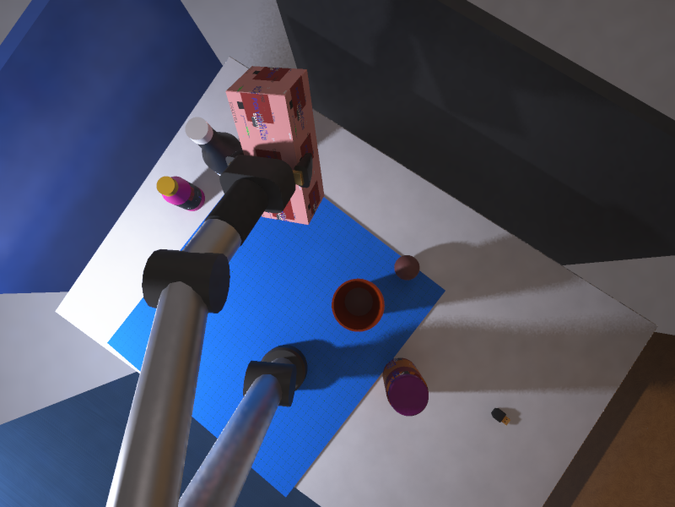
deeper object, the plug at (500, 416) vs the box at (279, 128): plug
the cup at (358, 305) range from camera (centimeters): 72.1
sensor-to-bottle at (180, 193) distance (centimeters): 67.5
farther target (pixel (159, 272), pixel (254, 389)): pixel (254, 389)
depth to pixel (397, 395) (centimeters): 58.0
